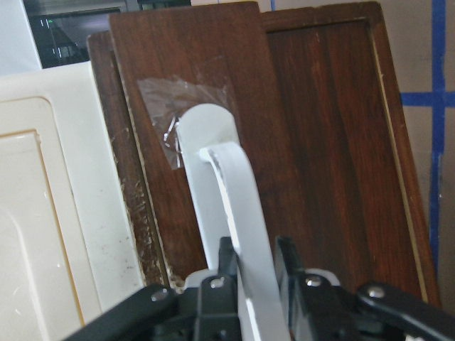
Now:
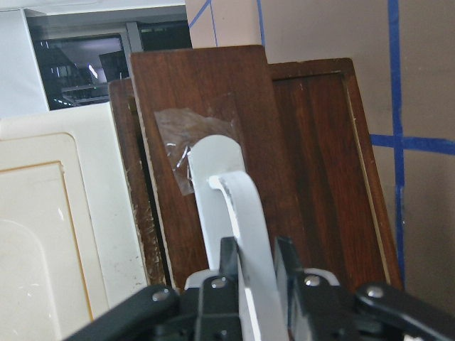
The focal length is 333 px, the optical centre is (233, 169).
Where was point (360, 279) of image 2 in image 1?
[386, 262]
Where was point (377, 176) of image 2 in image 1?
[408, 143]
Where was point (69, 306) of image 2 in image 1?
[52, 295]
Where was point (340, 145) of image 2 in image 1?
[364, 106]
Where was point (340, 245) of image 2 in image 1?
[363, 223]
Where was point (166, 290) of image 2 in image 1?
on the gripper
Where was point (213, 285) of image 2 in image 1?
moved
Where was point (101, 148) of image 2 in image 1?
[82, 114]
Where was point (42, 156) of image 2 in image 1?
[13, 124]
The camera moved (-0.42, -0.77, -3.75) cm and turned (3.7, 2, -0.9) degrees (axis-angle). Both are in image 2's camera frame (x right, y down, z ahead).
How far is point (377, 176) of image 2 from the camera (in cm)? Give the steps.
In image 1: (408, 143)
Lens distortion: small
With the camera's turn undone = (408, 143) rotated by (-3.7, -2, 0.9) degrees = (393, 167)
Parallax in x = 393 - 377 = 16 px
Pixels from centre = 393 - 233 = 160 px
Depth = (focal length * move right - pixels from centre * move ahead) / parallax = (333 * (-0.42) - 160 * (-3.75)) / 16 = (-139.86 - (-600)) / 16 = 460.14 / 16 = 28.8 cm
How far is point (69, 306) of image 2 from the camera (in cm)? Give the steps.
In image 1: (52, 295)
Lens distortion: small
With the camera's turn undone = (52, 295) rotated by (-3.7, -2, 0.9) degrees = (29, 320)
Parallax in x = 29 - 69 = -40 px
Pixels from centre = 29 - 233 = -204 px
Depth = (focal length * move right - pixels from centre * move ahead) / parallax = (333 * (-0.42) - (-204) * (-3.75)) / (-40) = (-139.86 - 765) / (-40) = -904.86 / (-40) = 22.6 cm
